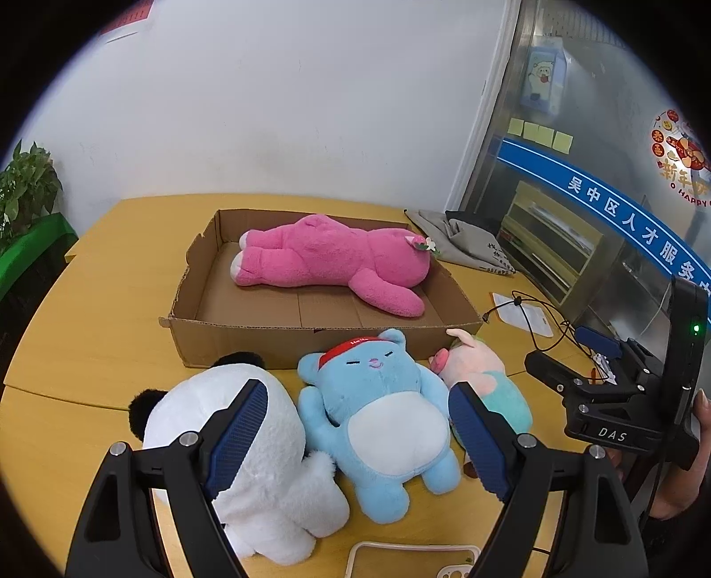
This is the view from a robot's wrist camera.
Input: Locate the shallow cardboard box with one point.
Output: (249, 340)
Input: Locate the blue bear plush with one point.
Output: (382, 414)
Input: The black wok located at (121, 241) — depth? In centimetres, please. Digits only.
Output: no black wok in this image
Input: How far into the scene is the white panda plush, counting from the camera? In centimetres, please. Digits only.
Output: 17.4
